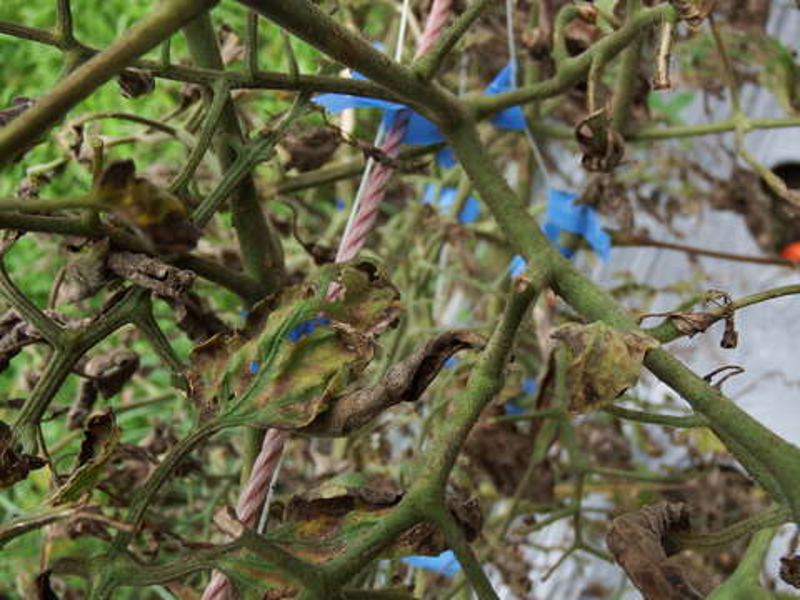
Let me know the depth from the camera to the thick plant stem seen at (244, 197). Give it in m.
0.635 m or so.
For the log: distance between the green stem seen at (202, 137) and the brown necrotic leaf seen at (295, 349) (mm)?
About 86 mm.
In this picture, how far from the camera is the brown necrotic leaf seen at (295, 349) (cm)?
Looks like 53.6 cm.
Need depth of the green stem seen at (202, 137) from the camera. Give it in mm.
563 mm, roughly.
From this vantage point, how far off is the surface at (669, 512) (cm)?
The surface at (669, 512) sits about 54.1 cm away.
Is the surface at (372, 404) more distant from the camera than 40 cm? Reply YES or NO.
YES
